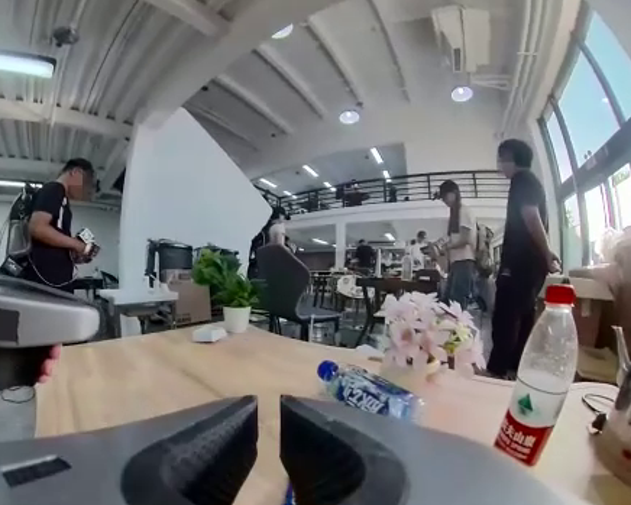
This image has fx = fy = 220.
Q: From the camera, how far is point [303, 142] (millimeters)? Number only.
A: 7291
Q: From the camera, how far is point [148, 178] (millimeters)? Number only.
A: 1939
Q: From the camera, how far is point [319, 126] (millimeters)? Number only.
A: 7057
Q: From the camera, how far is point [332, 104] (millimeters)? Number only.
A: 6648
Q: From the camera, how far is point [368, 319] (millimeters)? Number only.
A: 1788
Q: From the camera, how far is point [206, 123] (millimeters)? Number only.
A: 6205
